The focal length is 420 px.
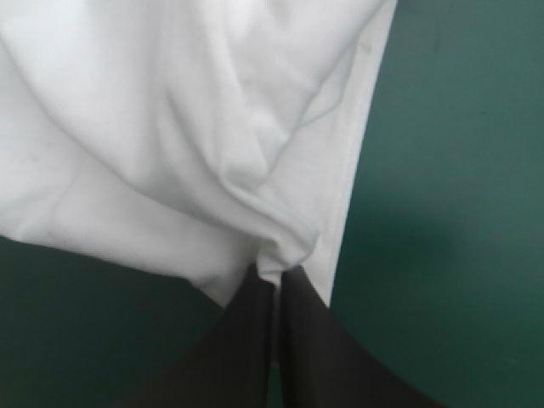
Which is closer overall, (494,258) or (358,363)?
(358,363)

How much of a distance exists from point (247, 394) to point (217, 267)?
0.07 metres

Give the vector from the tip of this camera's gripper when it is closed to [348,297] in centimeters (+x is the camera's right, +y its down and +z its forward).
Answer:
(2.5, 0.6, 1.9)

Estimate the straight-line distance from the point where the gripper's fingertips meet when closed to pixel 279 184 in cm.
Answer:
3.3

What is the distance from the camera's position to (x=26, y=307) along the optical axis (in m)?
0.15

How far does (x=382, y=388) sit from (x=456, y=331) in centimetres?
8.9

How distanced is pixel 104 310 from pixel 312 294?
8.2cm

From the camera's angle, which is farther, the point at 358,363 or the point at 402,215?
the point at 402,215

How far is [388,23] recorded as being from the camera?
0.404ft

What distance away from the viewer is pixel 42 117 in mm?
127

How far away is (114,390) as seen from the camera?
149 mm

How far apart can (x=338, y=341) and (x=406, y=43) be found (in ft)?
0.29

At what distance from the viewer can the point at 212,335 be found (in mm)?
81

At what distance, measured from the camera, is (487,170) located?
130 mm

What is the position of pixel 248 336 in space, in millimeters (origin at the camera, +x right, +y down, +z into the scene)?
(-4, 29, 81)

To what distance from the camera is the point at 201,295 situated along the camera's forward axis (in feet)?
0.46

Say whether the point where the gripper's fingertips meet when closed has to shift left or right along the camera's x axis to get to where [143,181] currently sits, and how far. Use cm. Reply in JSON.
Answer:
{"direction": "left", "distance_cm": 3.9}

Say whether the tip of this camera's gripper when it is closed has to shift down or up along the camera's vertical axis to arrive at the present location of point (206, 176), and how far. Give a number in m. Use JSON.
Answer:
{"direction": "up", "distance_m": 0.034}

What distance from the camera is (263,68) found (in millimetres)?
119

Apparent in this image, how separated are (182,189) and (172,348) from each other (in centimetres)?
5.8

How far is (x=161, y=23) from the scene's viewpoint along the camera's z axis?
12.0 centimetres

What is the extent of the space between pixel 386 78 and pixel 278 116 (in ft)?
0.12

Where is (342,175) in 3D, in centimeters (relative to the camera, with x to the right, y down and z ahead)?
(2.2, -0.3, 13.1)

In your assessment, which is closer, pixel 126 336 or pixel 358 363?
pixel 358 363

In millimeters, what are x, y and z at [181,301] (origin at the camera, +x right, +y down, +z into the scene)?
(-30, 39, 140)
